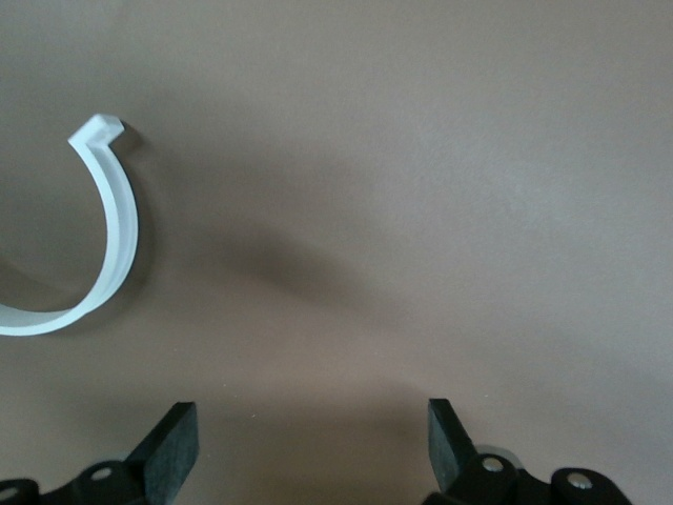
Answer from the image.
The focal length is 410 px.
Checking: how far is the white curved strip at pixel 92,139 from my camera right now? No need to be exact. Reply in plain English.
Answer: The white curved strip at pixel 92,139 is at a depth of 25 cm.
The white curved strip at pixel 92,139, left or right of the fingertips, and how much? No need to be exact. Reply in plain English.
Answer: The off-center distance of the white curved strip at pixel 92,139 from the gripper centerline is 14 cm to the left.
Point the gripper at the white curved strip at pixel 92,139: going by the camera picture, up or down? Reply in plain English.
Answer: To face the white curved strip at pixel 92,139 head-on, the arm should shift in its camera frame up.
